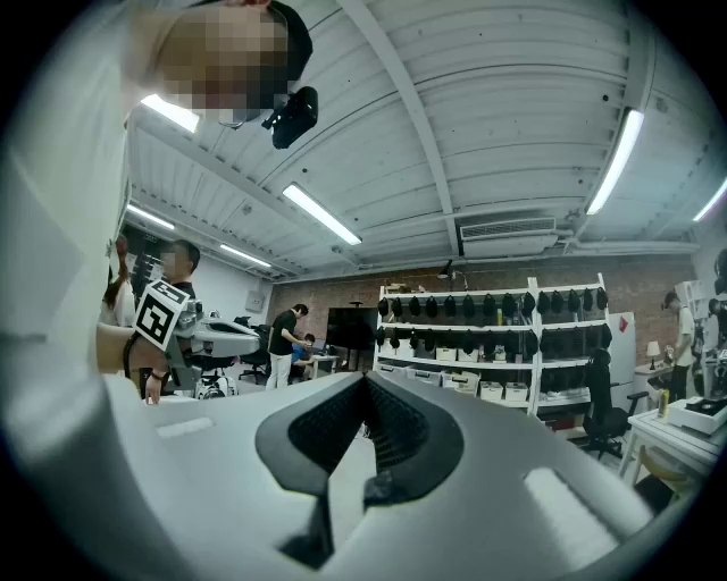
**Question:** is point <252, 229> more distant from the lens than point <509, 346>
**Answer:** Yes.

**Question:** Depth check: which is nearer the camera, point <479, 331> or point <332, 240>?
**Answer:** Depth-wise, of point <479, 331> and point <332, 240>, the nearer is point <479, 331>.

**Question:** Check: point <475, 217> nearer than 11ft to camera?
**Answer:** Yes.

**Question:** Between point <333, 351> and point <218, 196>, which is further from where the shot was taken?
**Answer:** When point <218, 196> and point <333, 351> are compared by camera distance, the farther is point <333, 351>.

